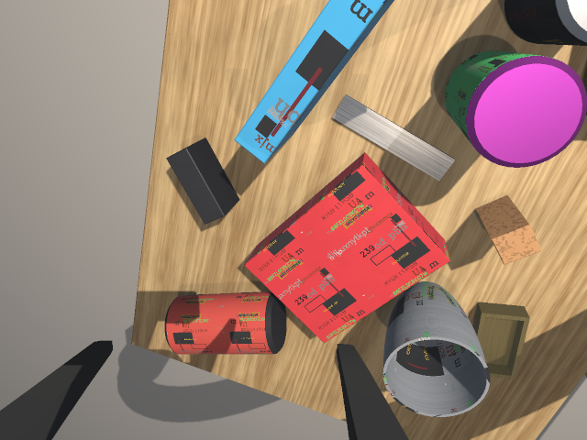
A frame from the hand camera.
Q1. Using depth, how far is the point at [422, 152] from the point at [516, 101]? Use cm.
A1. 13.8

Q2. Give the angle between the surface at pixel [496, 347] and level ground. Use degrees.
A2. 0

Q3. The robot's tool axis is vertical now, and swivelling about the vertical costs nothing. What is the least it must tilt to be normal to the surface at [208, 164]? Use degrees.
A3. 90

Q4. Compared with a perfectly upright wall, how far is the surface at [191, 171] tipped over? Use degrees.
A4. 90

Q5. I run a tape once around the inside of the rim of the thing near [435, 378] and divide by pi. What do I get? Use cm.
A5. 7.9

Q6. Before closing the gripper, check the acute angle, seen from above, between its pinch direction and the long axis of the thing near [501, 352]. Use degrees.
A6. 88

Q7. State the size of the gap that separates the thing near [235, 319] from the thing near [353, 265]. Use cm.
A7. 1.2

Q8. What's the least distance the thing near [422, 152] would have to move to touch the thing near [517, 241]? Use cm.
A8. 4.5

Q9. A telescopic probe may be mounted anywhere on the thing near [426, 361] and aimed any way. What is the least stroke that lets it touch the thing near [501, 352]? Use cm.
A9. 1.9

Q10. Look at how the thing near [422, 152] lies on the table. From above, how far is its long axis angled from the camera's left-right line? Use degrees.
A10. 28

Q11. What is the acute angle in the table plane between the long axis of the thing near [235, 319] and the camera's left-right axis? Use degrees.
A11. 10

